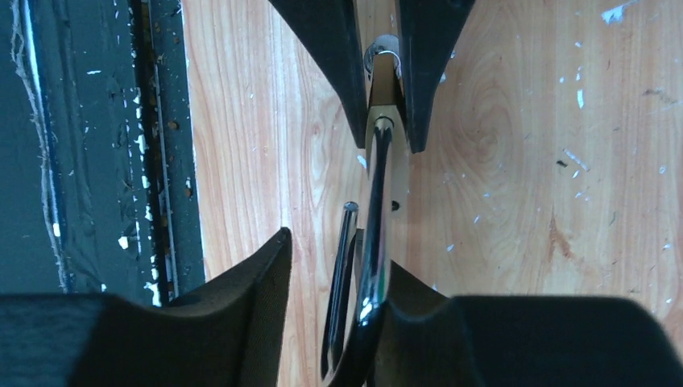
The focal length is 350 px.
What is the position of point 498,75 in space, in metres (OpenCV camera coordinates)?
(0.082, -0.059, 0.177)

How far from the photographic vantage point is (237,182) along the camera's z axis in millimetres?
202

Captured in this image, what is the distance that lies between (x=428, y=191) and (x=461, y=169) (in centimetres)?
2.0

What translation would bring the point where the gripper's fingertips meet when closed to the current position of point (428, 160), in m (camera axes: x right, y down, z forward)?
(0.054, -0.036, 0.038)

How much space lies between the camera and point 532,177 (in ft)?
0.593

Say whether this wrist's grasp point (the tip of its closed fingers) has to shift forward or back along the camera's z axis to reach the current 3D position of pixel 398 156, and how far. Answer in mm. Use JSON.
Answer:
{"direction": "back", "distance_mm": 23}

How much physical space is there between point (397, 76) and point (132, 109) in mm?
163

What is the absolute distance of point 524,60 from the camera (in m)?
0.175

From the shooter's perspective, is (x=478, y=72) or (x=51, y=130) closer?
(x=478, y=72)

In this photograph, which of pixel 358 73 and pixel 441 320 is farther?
pixel 358 73

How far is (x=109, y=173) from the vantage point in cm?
21.3

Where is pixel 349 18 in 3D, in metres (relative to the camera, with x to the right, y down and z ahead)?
(0.003, -0.044, 0.088)

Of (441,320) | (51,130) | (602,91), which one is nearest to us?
(441,320)

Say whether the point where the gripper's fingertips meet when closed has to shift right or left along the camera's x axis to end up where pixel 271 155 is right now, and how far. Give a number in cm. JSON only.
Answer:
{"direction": "left", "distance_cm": 3.2}

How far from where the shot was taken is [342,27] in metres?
0.090

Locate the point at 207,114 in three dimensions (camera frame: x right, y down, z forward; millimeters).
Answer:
(-75, -44, 199)

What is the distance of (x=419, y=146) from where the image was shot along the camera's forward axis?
0.460 feet

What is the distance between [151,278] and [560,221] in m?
0.242

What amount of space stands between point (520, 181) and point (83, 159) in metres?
0.257

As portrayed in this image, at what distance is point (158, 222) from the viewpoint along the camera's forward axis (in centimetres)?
21.9

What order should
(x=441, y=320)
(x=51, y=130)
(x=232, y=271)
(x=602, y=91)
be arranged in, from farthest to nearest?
1. (x=51, y=130)
2. (x=602, y=91)
3. (x=232, y=271)
4. (x=441, y=320)

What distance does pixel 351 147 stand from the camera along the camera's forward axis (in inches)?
7.53

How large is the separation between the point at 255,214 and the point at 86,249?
11.7 centimetres

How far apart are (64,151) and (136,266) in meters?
0.084

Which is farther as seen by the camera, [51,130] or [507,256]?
[51,130]

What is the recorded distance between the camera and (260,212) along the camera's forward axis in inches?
7.98

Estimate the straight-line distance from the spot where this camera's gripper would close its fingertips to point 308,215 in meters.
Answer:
0.052
